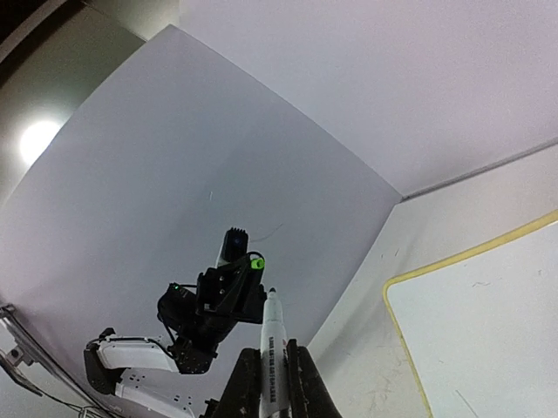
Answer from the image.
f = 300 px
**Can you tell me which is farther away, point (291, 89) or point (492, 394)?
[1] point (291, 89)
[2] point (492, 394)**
1

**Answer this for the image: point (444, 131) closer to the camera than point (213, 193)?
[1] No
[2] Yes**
2

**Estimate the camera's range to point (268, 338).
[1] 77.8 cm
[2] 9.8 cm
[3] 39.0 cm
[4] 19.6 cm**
2

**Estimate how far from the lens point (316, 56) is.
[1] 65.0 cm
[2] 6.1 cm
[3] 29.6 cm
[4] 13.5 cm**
1

